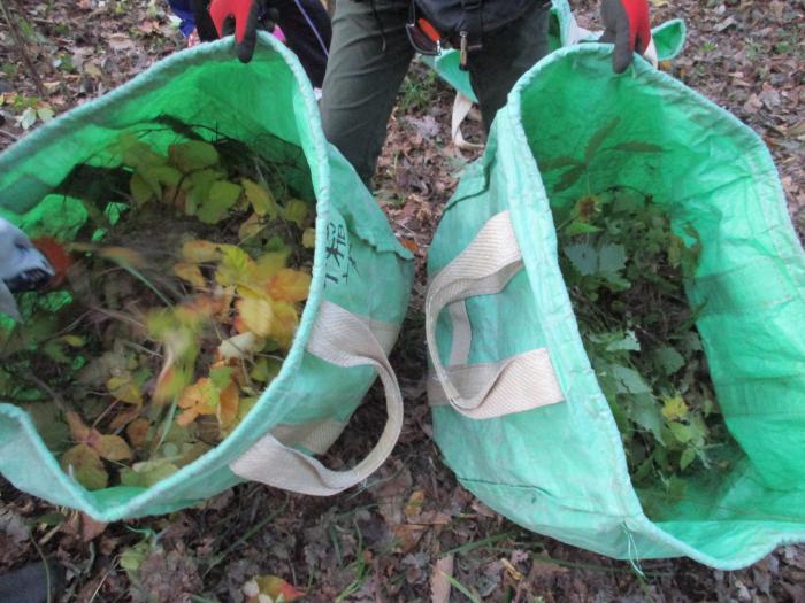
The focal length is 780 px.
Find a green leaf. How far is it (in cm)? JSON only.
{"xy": [147, 472], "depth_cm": 78.9}
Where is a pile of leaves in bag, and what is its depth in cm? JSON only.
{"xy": [642, 334], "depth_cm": 97.9}
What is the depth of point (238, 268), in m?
0.82
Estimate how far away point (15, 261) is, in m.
0.77
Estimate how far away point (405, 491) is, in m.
1.01
